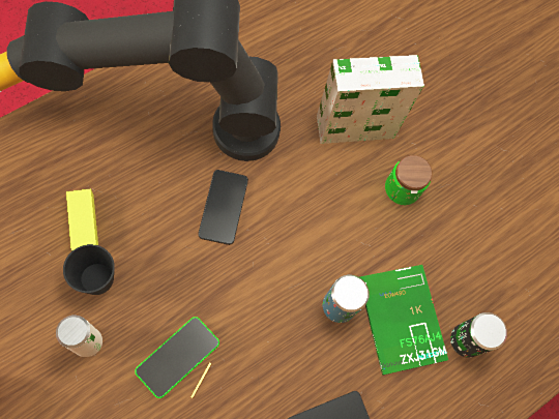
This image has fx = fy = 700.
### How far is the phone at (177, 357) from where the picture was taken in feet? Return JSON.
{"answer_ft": 4.1}

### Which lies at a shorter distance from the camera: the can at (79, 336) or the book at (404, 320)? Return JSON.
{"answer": "can"}

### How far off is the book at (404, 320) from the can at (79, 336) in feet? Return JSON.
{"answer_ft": 1.9}

